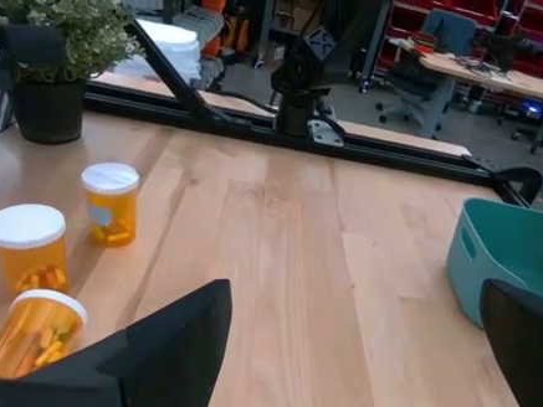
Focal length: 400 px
Using a depth slice that isolates whichever of the small potted green plant at column 88, row 20 and the white cap at column 25, row 225 is nearer, would the slice exclude the white cap at column 25, row 225?
Answer: no
In the image, which direction should the white cap at column 25, row 225 be nudged to increase its distance from the orange medicine bottle at column 111, row 179, left or right?
Answer: left
